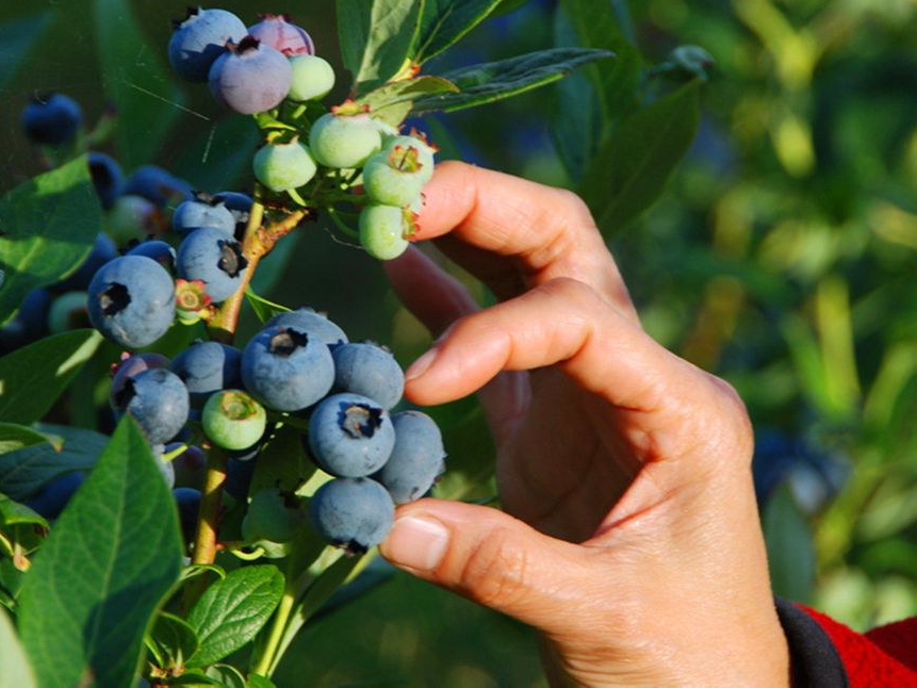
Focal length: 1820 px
Camera-to-green leaf at (508,78) range? -> 319 mm
The spot at (557,388) vs the spot at (159,380): is the first one farther from the camera? -> Yes
Find the depth of the blueberry at (412,457). -> 310 mm
What's the distance to the spot at (262,488) from the camera position? -> 319 mm
Estimate depth: the spot at (231,276). -> 305 mm
what is distance between the spot at (557,388) and the blueberry at (412,457) -> 131 mm
